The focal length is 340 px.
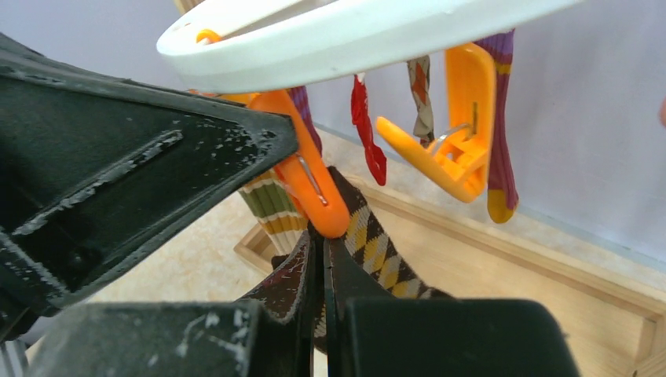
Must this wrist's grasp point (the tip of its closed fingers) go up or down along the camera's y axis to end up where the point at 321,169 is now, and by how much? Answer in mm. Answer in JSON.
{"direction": "up", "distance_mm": 28}

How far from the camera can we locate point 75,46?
1.646ft

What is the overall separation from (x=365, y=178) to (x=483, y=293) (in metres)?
0.308

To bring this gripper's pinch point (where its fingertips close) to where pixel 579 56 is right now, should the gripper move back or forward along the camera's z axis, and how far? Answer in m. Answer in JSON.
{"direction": "forward", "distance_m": 0.261}

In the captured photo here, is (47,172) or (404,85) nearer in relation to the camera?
(47,172)

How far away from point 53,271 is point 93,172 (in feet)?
0.088

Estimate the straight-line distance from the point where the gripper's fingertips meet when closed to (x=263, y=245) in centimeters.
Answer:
47.3

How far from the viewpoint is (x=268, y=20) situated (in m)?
0.159

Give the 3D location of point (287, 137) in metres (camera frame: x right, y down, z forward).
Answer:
(-0.015, -0.017, 0.109)

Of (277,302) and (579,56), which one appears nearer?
(277,302)

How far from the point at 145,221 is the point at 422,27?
0.297 ft

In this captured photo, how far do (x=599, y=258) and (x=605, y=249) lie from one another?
0.075 feet

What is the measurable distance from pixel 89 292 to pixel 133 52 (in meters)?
0.595

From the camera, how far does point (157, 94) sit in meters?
0.091

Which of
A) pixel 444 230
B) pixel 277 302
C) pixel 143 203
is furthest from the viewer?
pixel 444 230

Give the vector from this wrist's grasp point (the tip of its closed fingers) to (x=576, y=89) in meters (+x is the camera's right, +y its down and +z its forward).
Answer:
(0.319, -0.152, 0.286)

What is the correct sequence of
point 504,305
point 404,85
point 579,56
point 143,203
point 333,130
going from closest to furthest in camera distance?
point 504,305 < point 143,203 < point 579,56 < point 404,85 < point 333,130

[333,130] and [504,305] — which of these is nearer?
[504,305]

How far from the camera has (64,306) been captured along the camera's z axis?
0.290ft

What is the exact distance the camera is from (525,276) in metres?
0.493

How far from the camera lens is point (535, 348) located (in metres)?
0.031

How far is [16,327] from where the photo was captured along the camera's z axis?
8.6cm

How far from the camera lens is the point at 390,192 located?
1.975 ft

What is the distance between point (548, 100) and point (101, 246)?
0.538 meters

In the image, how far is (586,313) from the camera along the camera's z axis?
44.5 cm

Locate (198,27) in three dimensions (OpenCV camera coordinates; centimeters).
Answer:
(-6.3, -7.6, 15.6)

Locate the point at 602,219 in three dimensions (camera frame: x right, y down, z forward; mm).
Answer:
(416, 44, 518)
